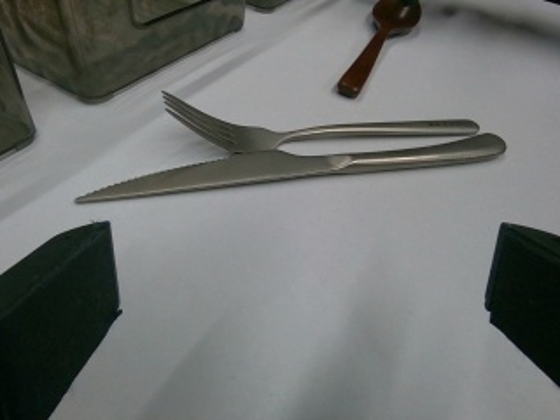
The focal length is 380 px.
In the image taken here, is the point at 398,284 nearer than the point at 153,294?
No

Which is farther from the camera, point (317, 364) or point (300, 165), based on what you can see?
point (300, 165)

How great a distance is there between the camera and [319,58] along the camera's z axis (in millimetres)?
279

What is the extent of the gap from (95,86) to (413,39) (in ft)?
0.864

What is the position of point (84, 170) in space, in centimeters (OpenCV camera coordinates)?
(-9.0, -1.8, 17.1)

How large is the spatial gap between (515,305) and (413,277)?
8.2 cm

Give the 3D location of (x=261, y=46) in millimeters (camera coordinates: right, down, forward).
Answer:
(-14, -121, 278)

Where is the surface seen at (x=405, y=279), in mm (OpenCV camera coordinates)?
(52, 29, 160)

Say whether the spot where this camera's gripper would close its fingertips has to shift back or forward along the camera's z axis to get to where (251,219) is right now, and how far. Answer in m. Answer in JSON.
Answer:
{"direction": "forward", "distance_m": 0.055}

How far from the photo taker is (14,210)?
15.0cm

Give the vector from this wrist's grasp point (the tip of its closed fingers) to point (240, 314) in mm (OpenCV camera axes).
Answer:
(-21, 31, 25)

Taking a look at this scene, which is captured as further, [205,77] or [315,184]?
[205,77]

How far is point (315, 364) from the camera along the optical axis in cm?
13.0

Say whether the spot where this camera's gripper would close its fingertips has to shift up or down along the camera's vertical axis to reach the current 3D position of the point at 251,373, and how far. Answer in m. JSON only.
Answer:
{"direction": "down", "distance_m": 0.047}

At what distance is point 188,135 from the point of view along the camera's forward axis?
0.198 m

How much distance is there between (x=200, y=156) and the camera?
189mm

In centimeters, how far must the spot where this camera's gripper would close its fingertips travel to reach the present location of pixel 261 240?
5.1

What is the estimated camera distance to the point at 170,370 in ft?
0.396

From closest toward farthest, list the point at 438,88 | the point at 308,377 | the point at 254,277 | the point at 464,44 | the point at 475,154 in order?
the point at 308,377 → the point at 254,277 → the point at 475,154 → the point at 438,88 → the point at 464,44

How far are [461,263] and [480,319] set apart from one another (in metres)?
0.027

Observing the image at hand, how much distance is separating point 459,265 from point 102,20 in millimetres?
203

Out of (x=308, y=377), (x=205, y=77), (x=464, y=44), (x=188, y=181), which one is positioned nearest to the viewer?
(x=308, y=377)

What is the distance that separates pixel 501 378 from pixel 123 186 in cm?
16.6

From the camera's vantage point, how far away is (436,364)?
0.137 m

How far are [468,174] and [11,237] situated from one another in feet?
0.731

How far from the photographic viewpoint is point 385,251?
16.8cm

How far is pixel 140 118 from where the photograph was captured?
202mm
